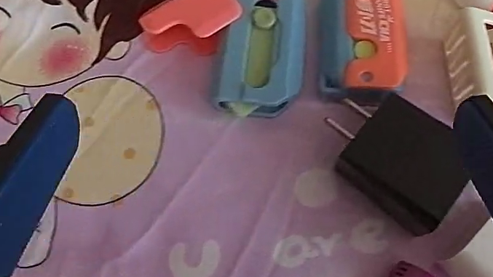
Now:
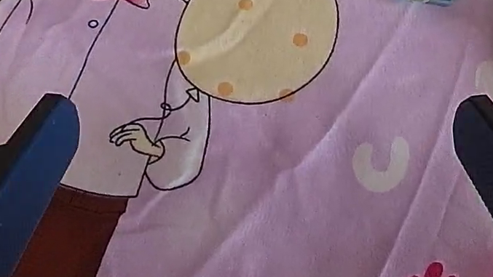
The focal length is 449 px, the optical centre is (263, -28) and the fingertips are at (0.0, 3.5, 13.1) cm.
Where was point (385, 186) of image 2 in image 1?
out of view
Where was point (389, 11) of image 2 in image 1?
[211, 127]
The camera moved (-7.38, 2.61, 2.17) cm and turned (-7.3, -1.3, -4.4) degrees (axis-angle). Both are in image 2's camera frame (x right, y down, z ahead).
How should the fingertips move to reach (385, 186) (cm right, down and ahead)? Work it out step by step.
Match in image 1: out of view, so can't triangulate
Estimated depth ≈ 13.7 cm
Right of the camera ≈ 4.2 cm
Down from the camera ≈ 7.3 cm
From the fingertips = (right, down, depth) − fingertips = (4.2, 7.3, 13.7) − (0.0, 3.5, 13.1) = (4.2, 3.8, 0.6) cm
Between the fingers? no
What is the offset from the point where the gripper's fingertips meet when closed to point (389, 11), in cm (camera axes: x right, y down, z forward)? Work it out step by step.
Match in image 1: (211, 127)
Lens distortion: small
Without the rotation = (211, 127) rotated by (7.3, 1.3, 4.4) degrees = (214, 61)
Parallax in x = 214 − 389 = -175 px
Pixels from centre = 214 − 263 = -49 px
Depth = (focal length × move right − pixels from centre × move ahead) / parallax = (449 × (-7.38) − (-49) × 2.17) / (-175) = (-3313.62 − (-106.33)) / (-175) = -3207.29 / (-175) = 18.3 cm
Right of the camera ≈ 5.3 cm
Down from the camera ≈ 1.6 cm
From the fingertips = (right, down, depth) − fingertips = (5.3, 1.6, 18.3) − (0.0, 3.5, 13.1) = (5.3, -1.9, 5.2) cm
Between the fingers? no
